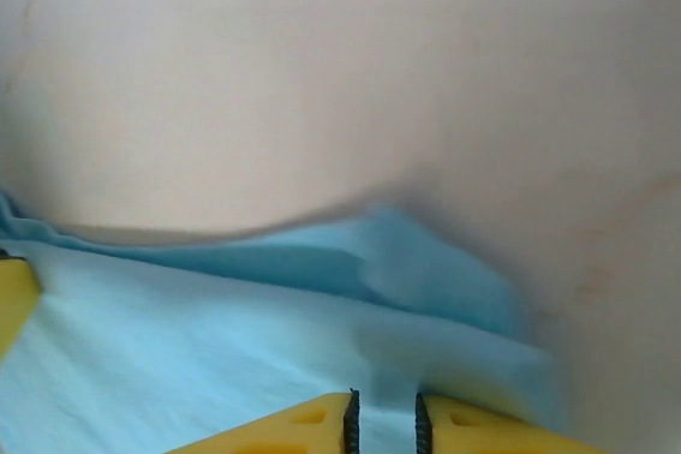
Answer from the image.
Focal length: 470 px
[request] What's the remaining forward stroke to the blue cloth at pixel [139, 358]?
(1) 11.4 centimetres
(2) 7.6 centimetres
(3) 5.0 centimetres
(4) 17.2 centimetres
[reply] 3
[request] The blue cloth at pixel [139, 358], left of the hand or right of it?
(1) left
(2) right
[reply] 1
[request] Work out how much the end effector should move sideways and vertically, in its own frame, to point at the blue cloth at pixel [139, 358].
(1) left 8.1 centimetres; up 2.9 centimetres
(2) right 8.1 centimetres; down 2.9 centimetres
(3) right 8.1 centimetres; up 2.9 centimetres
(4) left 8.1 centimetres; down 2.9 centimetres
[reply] 4
